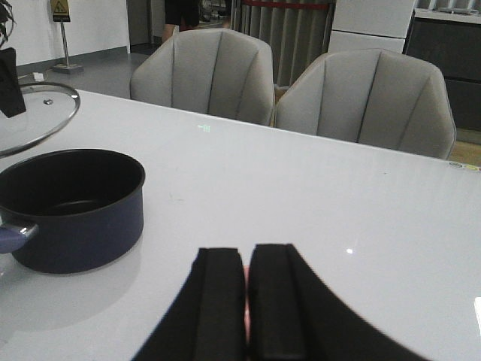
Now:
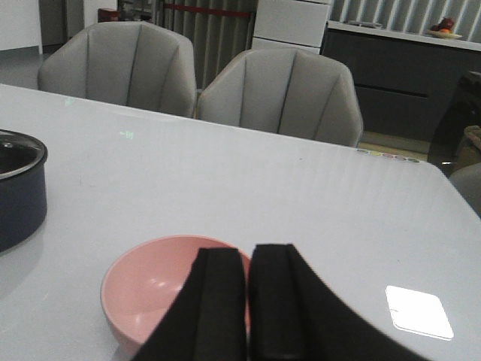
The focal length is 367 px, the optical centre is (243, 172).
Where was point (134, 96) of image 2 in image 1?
[215, 102]
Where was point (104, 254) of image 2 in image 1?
hidden
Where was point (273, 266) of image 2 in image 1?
on the gripper
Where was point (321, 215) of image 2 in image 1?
[407, 241]
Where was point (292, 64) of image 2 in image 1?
[376, 66]
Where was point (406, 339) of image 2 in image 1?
out of view
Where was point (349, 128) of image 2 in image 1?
[440, 137]
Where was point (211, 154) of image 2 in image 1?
[290, 167]
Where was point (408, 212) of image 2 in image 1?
out of view
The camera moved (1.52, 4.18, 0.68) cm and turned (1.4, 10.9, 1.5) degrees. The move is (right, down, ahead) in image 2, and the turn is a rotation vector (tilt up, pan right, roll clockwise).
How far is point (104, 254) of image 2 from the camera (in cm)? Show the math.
In image 1: hidden, so can't triangulate
Depth: about 40.9 cm
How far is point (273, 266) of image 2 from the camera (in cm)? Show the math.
In image 1: it moves with the camera, so can't triangulate
Depth: about 10.2 cm
